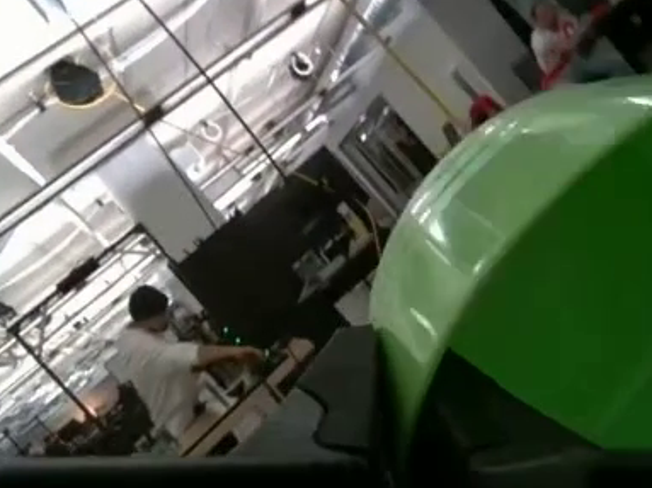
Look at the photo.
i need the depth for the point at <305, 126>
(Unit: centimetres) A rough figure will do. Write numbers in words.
four hundred sixty-eight centimetres
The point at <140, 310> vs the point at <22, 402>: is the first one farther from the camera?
no
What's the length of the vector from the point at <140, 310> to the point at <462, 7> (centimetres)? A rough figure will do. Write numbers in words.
three hundred sixty-six centimetres
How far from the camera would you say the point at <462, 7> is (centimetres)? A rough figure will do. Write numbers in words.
four hundred sixty-three centimetres
